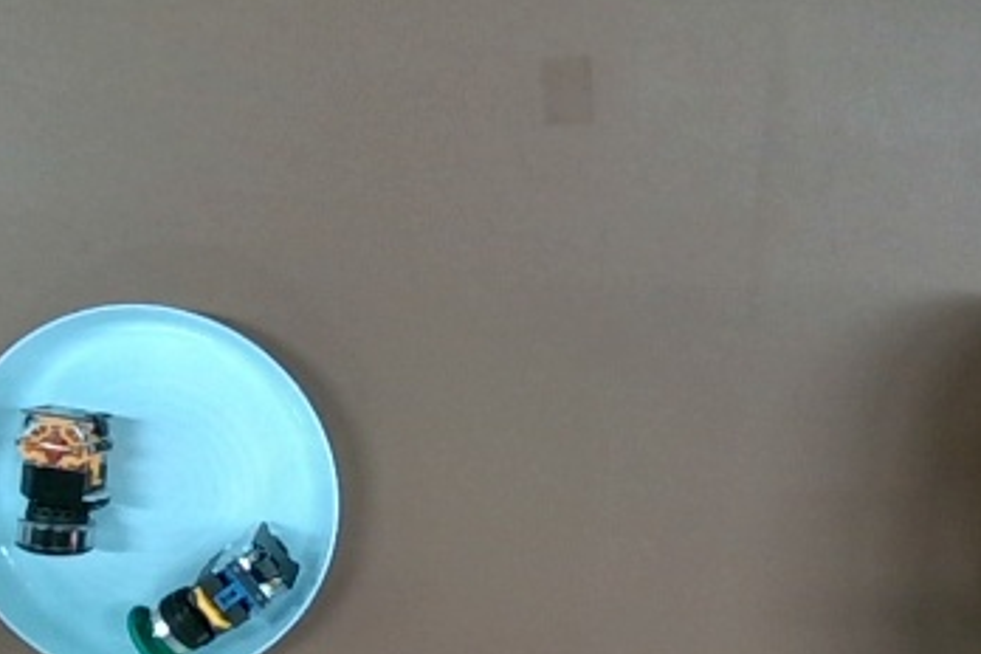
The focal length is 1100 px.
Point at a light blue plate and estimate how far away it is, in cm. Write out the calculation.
Position in the image: (221, 449)
Endpoints: (4, 356), (283, 635)
Size in the image = √((283 − 4)² + (635 − 356)²) = 395 px
Real size ≈ 18.5 cm
Distance = focal length × real size ÷ size in the image = 1100 × 18.5 ÷ 395 = 51.5 cm
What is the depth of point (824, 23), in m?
0.496
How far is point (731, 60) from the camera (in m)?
0.498
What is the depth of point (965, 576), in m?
0.542
